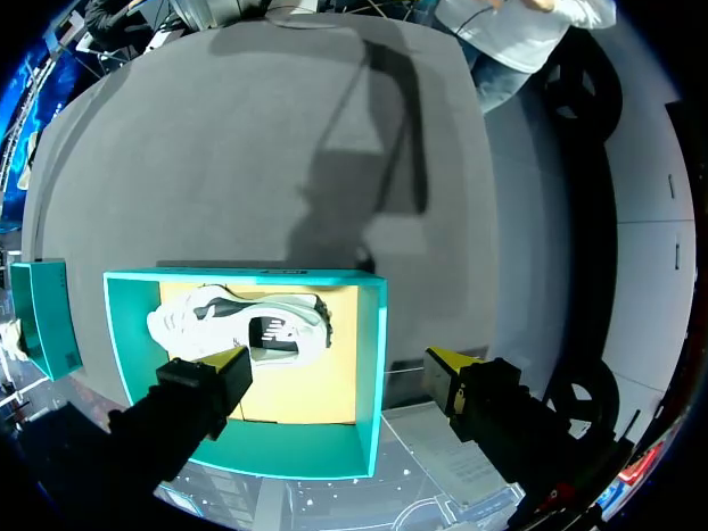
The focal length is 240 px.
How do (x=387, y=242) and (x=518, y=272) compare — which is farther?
(x=518, y=272)

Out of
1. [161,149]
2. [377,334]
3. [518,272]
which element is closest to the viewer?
[377,334]

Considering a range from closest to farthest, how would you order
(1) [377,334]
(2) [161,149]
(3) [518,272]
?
(1) [377,334] < (2) [161,149] < (3) [518,272]

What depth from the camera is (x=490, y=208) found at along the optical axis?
40.7 cm

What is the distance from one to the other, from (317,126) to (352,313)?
0.32 m

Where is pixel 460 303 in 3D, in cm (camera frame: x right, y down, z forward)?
(19.4, 6.8, 40.6)

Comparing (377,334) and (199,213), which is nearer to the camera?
(377,334)

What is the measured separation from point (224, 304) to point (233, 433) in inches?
9.95

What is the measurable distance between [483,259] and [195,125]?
0.60 m

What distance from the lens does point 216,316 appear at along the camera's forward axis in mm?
264

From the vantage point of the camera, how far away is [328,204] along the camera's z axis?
365 millimetres

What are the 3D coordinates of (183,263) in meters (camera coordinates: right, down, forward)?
(-0.288, -0.003, 0.335)

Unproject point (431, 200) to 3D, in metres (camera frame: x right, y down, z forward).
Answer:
(0.134, -0.111, 0.388)

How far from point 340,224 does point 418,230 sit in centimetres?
12.8

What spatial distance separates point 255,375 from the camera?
0.35 meters

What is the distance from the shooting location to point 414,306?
39.3 cm

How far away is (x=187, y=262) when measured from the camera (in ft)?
1.10

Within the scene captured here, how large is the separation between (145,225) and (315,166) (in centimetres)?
34.0

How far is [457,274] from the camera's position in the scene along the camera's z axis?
402 mm

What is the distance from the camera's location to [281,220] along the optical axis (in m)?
0.36

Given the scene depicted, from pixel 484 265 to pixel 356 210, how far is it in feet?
0.85

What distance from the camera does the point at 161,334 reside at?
0.27 metres
